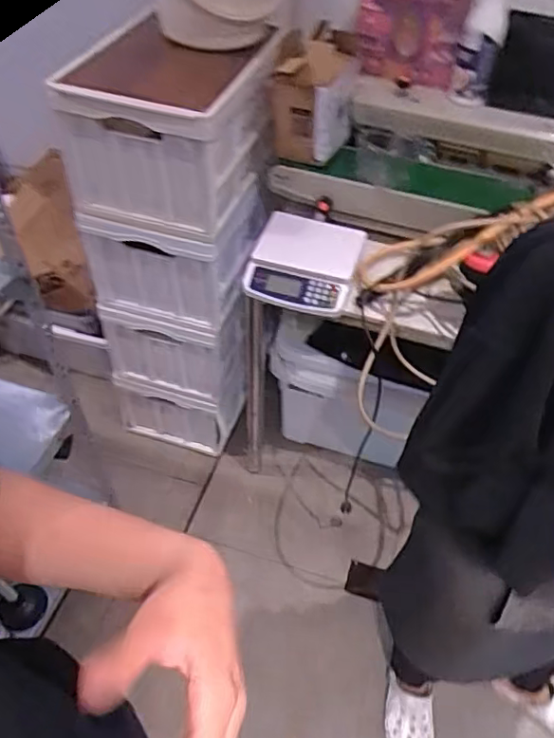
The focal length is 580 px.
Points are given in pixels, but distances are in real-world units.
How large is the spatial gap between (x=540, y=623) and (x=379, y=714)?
0.749m

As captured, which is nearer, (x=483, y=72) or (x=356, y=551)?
(x=483, y=72)

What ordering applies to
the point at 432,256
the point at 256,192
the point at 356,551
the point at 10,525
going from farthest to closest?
the point at 356,551, the point at 256,192, the point at 432,256, the point at 10,525

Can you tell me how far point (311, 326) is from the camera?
147.9 cm

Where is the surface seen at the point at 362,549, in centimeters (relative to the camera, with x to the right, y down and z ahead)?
(23.8, 50.1, 159.7)

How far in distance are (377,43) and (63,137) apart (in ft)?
2.286

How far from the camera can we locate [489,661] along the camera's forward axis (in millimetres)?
857

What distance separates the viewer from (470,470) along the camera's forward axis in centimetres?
54.3

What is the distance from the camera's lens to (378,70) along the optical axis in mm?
1299

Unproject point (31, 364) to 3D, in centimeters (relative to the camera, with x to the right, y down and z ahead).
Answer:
(-79.7, -1.3, 191.9)

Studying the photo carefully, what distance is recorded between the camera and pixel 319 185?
4.189 ft

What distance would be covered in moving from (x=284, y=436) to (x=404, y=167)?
2.915 ft

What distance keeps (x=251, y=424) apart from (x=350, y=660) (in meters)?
0.686

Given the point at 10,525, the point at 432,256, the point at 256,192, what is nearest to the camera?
the point at 10,525

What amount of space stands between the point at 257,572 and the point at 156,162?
1.045 m

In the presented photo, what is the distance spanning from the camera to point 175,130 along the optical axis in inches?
43.82

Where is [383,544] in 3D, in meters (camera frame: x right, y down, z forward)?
(0.296, 0.488, 1.597)

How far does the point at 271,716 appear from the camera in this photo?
133.1 cm

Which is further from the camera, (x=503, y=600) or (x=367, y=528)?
(x=367, y=528)

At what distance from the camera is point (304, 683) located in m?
1.366

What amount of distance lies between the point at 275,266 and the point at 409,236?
30.4cm

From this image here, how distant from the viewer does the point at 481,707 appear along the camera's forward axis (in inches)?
52.86

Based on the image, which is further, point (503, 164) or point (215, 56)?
point (215, 56)
